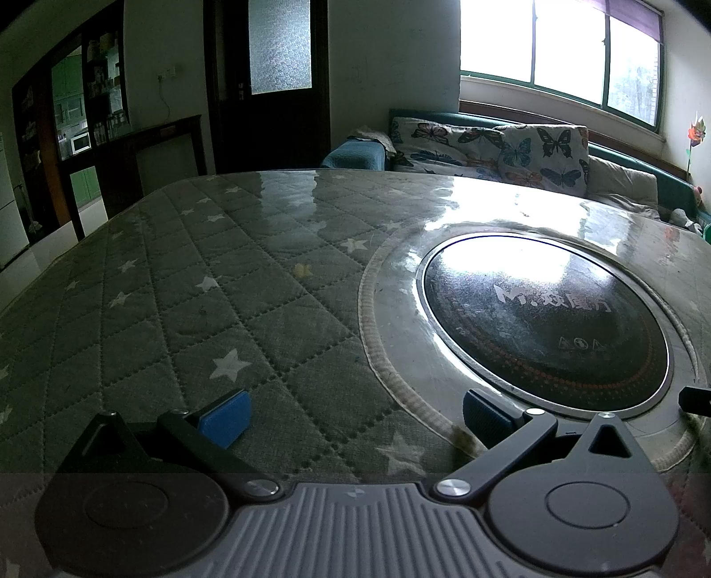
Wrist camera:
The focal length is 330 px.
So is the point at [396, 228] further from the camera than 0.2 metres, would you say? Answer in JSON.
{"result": true}
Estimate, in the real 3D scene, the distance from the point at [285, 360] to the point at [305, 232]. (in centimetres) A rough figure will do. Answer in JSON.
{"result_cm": 18}
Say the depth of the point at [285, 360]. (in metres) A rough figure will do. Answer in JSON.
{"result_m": 0.20}
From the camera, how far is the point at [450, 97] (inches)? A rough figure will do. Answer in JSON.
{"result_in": 65}
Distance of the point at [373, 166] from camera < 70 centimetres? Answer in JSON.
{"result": false}
